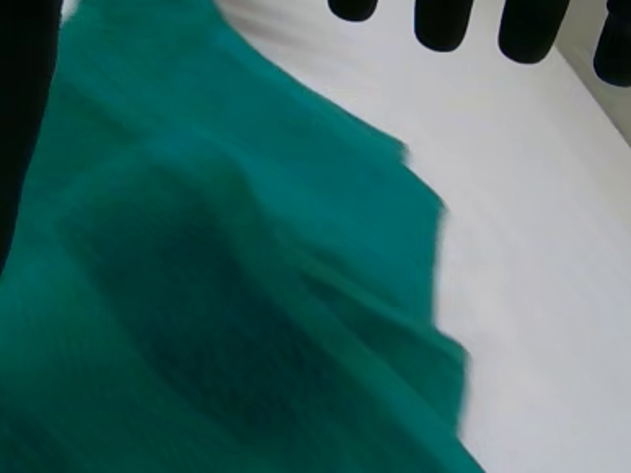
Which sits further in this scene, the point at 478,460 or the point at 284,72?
the point at 284,72

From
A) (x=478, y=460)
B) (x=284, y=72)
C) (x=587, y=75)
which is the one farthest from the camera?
(x=587, y=75)

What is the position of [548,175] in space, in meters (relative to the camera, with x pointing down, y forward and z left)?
(-0.047, 0.497, -0.180)

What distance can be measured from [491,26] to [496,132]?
227mm

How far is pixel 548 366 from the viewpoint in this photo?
334mm

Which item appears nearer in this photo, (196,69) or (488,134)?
(196,69)

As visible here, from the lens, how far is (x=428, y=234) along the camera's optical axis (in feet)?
1.136

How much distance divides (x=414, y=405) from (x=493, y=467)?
4.4cm

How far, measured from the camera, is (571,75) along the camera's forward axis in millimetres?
755

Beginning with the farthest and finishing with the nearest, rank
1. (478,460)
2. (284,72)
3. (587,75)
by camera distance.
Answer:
(587,75) → (284,72) → (478,460)

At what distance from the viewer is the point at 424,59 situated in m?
0.495

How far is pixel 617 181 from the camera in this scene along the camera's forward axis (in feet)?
1.966

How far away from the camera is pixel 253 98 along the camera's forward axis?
0.335 meters

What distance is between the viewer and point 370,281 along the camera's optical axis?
297mm

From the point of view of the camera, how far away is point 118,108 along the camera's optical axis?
0.285 meters

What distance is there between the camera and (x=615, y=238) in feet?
1.646

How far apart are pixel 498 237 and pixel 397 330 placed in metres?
0.130

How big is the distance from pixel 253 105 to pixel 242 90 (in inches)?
0.39

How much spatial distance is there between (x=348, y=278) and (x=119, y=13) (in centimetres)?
17.3

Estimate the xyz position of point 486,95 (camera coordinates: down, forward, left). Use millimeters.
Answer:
(-114, 526, -139)

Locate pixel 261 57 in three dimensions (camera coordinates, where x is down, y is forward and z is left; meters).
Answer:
(-0.097, 0.357, 0.029)

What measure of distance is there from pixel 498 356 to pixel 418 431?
0.079m

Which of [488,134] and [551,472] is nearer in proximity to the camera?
[551,472]
